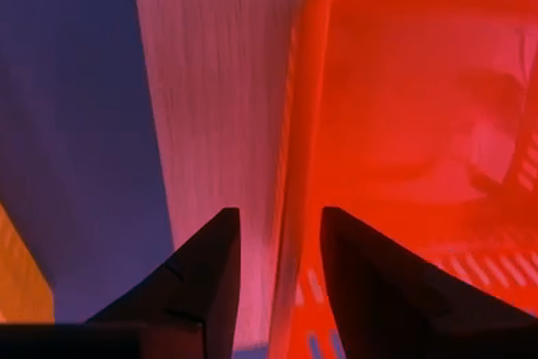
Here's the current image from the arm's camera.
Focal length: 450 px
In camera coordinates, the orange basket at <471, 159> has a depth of 171 millimeters.
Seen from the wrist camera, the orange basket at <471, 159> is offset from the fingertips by 76 millimeters right.
